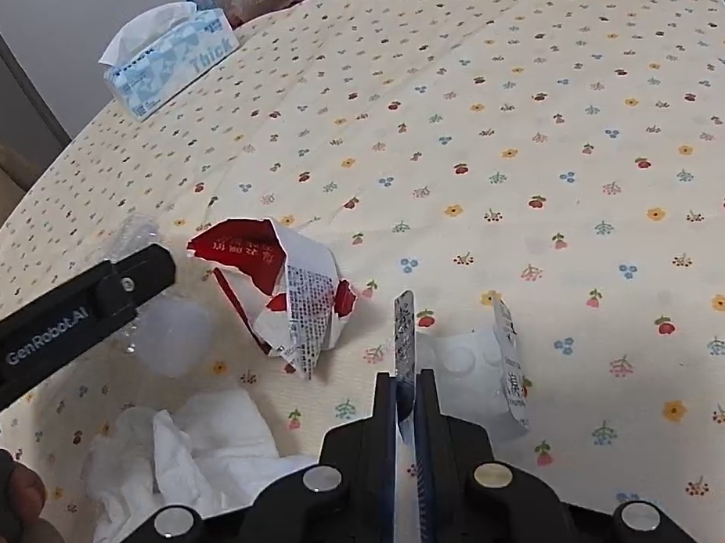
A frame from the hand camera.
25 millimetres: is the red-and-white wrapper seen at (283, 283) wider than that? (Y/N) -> Y
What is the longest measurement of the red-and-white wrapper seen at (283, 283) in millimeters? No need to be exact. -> 62
